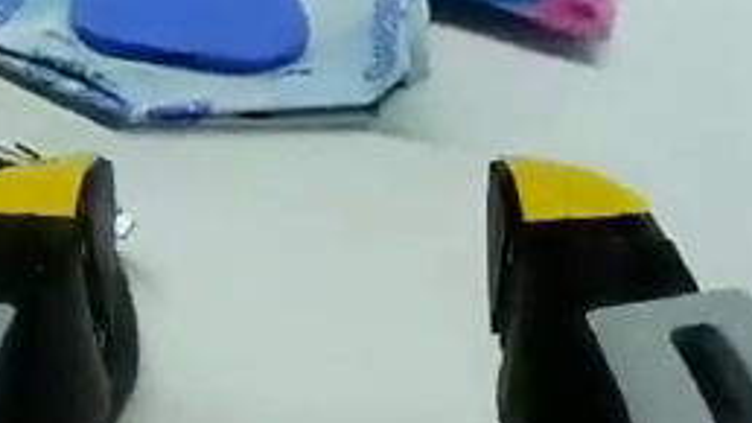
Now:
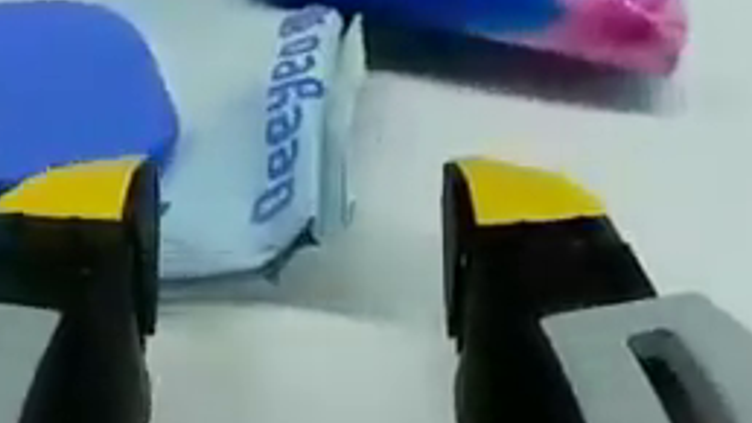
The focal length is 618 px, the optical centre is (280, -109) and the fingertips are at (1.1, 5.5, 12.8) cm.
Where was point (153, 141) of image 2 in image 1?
[294, 40]
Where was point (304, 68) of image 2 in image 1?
[395, 4]
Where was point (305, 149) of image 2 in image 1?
[399, 44]
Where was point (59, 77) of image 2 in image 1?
out of view
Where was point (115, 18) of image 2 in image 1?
out of view
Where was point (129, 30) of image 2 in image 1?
out of view
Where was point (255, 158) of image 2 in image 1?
[364, 49]
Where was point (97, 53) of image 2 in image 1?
out of view
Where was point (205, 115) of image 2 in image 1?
[328, 28]
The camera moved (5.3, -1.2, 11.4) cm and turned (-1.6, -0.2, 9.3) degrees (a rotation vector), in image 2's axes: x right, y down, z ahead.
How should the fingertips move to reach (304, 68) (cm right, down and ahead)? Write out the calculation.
Same point in image 1: (395, 4)
Lens distortion: small
Corrected for the turn = (395, 4) rotated by (1.6, 0.2, -9.3) degrees = (412, -34)
Shift in x = 412 − 304 = 108 px
Pixels from centre = 412 − 280 = 132 px
Depth = (focal length × move right − pixels from centre × move ahead) / shift = (618 × 5.3 − 132 × 11.4) / 108 = (3275.4 − 1504.8) / 108 = 1770.6 / 108 = 16.4 cm
Right of the camera ≈ 0.7 cm
Down from the camera ≈ 4.9 cm
From the fingertips = (right, down, depth) − fingertips = (0.7, 4.9, 16.4) − (1.1, 5.5, 12.8) = (-0.4, -0.6, 3.6) cm
Between the fingers? no
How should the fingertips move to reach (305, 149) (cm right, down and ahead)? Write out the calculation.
Same point in image 1: (399, 44)
Lens distortion: significant, but it mostly cancels in the depth
Corrected for the turn = (399, 44) rotated by (1.6, 0.2, -9.3) degrees = (422, 5)
Shift in y = 5 − 149 = -144 px
Pixels from centre = 5 − (-109) = 114 px
Depth = (focal length × move down − pixels from centre × move ahead) / shift = (618 × (-1.2) − 114 × 11.4) / (-144) = (-741.6 − 1299.6) / (-144) = -2041.2 / (-144) = 14.2 cm
Right of the camera ≈ 0.6 cm
Down from the camera ≈ 6.3 cm
From the fingertips = (right, down, depth) − fingertips = (0.6, 6.3, 14.2) − (1.1, 5.5, 12.8) = (-0.5, 0.8, 1.4) cm
Between the fingers? maybe
